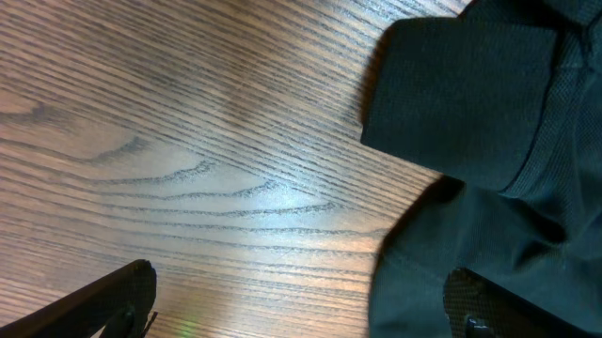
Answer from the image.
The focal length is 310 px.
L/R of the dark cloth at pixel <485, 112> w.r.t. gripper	right
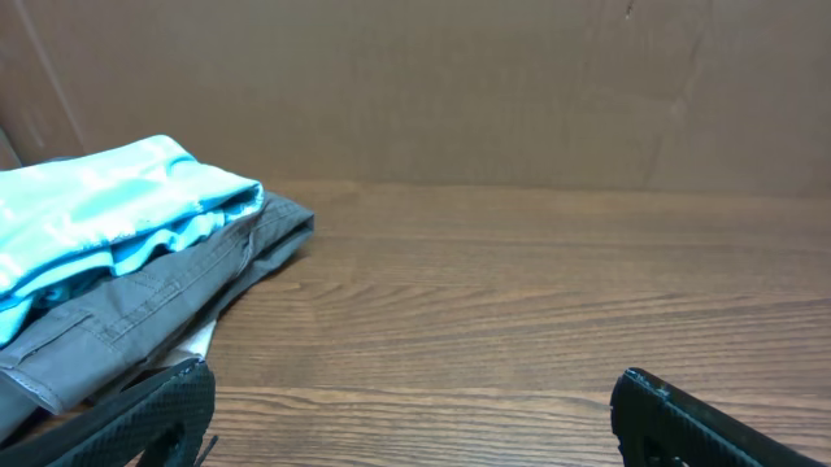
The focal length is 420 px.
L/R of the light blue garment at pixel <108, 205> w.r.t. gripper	left
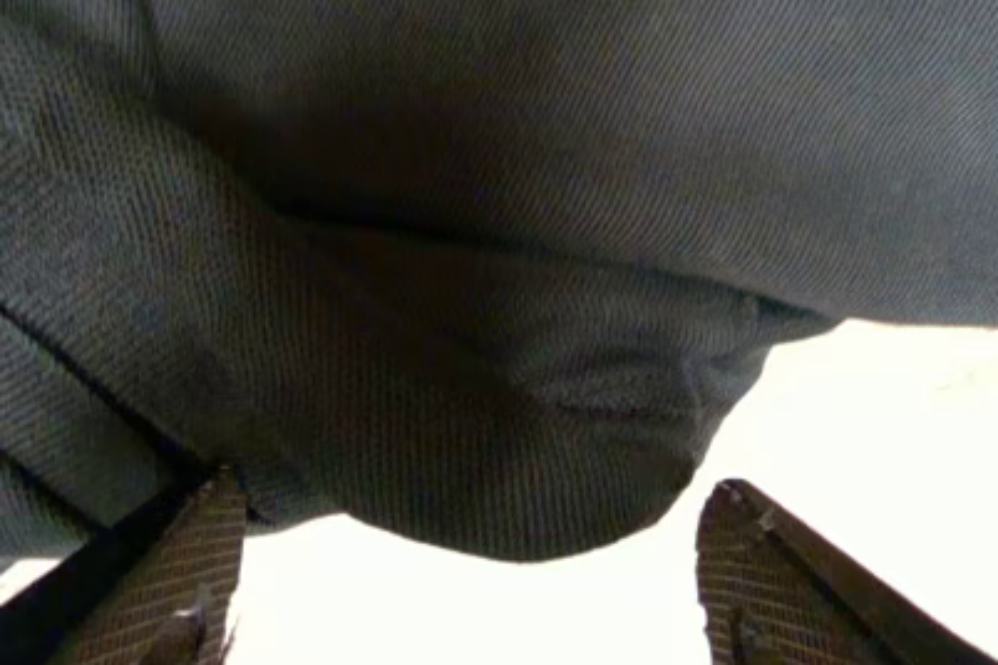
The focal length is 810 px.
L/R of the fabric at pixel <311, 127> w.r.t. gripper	left
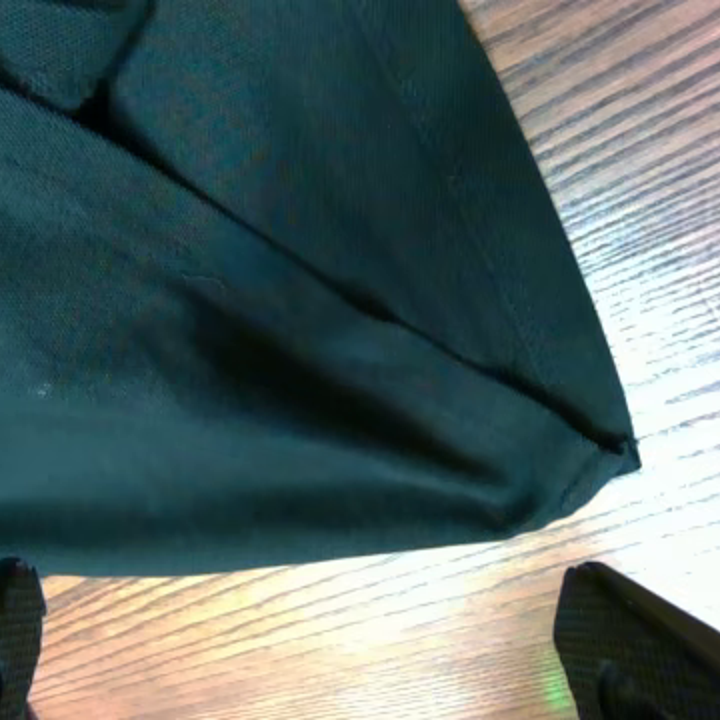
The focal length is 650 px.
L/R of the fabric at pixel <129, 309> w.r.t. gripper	left
